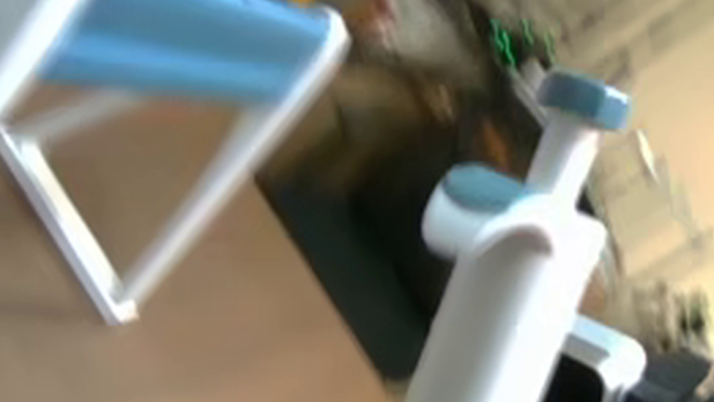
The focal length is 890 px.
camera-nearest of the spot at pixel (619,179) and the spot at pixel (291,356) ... spot at pixel (291,356)
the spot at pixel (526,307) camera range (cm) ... 14.7
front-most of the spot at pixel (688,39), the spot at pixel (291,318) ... spot at pixel (291,318)
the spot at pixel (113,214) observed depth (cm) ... 79.8
